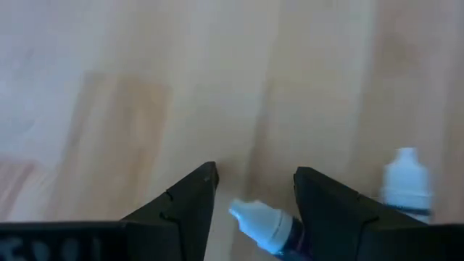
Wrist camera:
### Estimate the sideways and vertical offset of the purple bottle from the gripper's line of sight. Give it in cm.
0.5 cm to the right, then 1.5 cm down

